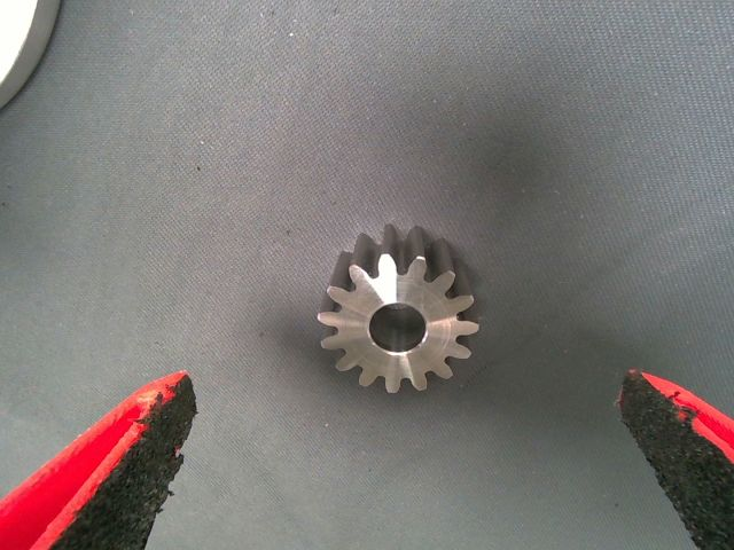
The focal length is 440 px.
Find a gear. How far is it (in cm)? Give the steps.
Location: (396, 272)
Opposite edges: (330, 284), (467, 334)
Span in the image = √((467 − 330)² + (334 − 284)²) = 146 px
Physical span ≈ 3.8 cm
Depth = focal length × physical span ÷ span in the image = 440 × 3.8 ÷ 146 = 11.5 cm
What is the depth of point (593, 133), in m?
0.12
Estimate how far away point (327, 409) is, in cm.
15.9
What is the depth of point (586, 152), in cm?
11.8
